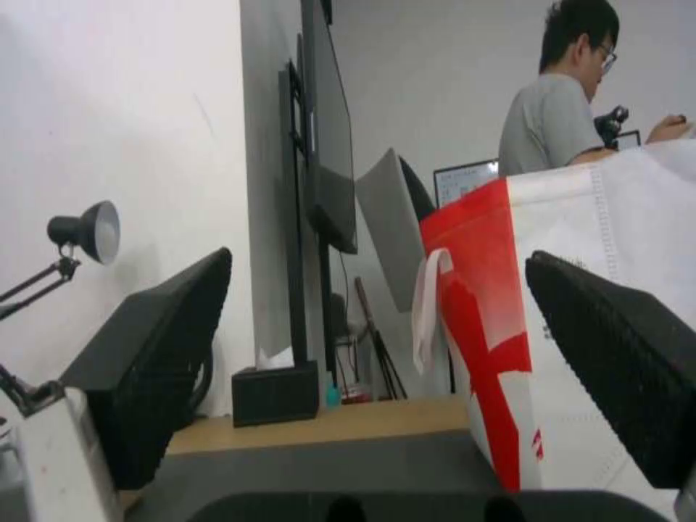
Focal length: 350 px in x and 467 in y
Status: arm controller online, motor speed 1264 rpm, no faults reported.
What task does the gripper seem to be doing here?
Reaching for a bag
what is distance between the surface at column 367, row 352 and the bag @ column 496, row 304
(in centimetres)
Around 247.6 cm
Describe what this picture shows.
A gripper's two black fingers are open in front of a red and white bag on a table, with a desk lamp, a black box, a screen and a man in glasses in the background.
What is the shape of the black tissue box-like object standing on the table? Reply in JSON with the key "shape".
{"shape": "rectangular box"}
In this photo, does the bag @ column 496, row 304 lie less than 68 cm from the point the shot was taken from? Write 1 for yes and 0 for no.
1
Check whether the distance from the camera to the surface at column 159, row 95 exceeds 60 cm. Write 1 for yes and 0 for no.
1
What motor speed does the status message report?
1264 rpm
